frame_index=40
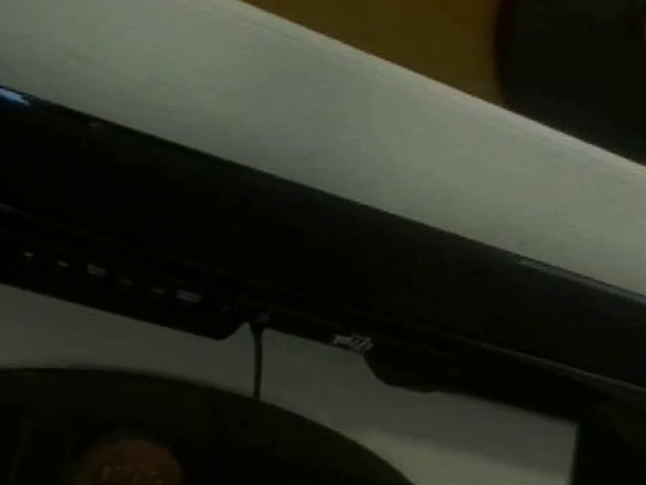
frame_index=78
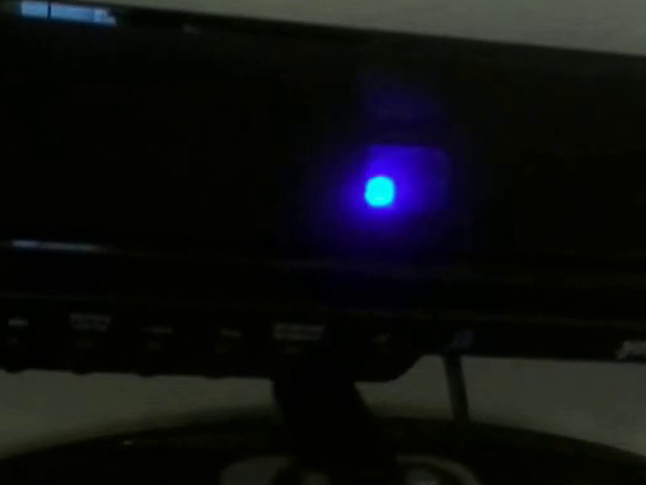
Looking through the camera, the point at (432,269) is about 0.18 m away.
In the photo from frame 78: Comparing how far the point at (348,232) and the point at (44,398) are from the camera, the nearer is the point at (348,232).
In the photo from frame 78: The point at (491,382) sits 0.30 m from the camera.
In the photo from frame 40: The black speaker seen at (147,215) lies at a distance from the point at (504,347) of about 0.17 m.
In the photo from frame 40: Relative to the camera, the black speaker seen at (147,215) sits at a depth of 0.36 m.
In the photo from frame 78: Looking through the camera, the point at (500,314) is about 0.19 m away.
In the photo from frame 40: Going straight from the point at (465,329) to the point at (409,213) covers 0.08 m.
